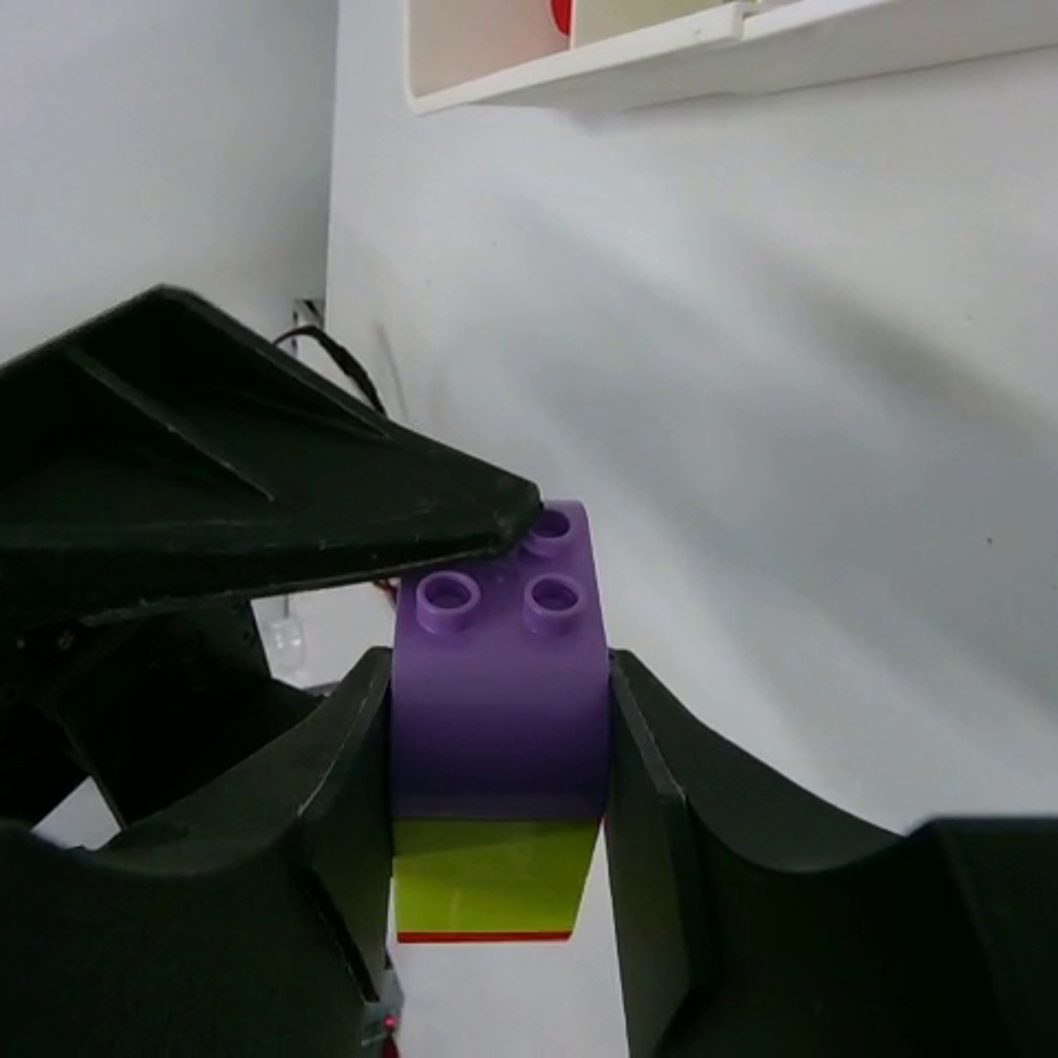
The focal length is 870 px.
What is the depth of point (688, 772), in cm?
9.0
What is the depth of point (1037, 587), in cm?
23.6
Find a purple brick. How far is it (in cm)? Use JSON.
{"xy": [499, 693], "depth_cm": 12.1}
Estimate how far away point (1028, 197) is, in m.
0.223
